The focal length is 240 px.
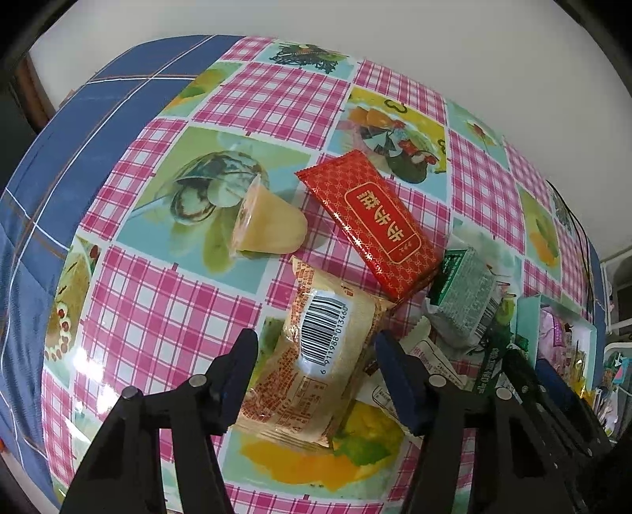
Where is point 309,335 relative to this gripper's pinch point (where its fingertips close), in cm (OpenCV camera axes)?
(-0.2, -0.6, -2.3)

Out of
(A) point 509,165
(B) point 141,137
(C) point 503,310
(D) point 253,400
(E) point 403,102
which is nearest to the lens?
(D) point 253,400

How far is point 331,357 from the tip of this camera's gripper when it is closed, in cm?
2.7

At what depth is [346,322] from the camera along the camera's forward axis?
0.366 ft

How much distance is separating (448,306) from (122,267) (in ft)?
0.714

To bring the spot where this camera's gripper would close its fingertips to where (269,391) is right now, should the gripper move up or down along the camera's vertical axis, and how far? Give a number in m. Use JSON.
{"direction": "down", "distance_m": 0.022}

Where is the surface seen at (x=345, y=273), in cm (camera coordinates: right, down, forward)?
(2.0, 0.1, 15.7)

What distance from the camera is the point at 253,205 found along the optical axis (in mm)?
113

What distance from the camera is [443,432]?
0.048m

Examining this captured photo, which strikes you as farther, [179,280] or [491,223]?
[491,223]

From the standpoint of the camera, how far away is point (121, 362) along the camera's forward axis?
4.40 inches

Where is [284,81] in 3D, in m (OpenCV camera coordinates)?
(-0.031, -0.199, 0.196)

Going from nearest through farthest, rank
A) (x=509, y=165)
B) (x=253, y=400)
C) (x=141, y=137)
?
(x=253, y=400) < (x=141, y=137) < (x=509, y=165)

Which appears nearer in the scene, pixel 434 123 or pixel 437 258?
pixel 437 258

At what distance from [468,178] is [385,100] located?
0.123 m

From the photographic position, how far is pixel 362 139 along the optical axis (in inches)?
7.37

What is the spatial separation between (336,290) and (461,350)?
116mm

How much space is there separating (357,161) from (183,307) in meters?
0.163

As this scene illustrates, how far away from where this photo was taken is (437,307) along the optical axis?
0.137 metres

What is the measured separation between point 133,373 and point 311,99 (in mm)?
269

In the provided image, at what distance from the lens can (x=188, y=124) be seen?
16.5cm

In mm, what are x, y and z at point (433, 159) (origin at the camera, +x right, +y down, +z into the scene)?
(116, -110, 199)

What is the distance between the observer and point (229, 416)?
0.217 ft

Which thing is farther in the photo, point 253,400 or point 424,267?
point 424,267

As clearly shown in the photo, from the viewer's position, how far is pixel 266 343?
13.5 cm

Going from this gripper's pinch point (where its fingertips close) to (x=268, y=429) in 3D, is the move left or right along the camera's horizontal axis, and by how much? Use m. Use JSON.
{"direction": "left", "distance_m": 0.023}

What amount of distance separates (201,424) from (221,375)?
2.3 cm
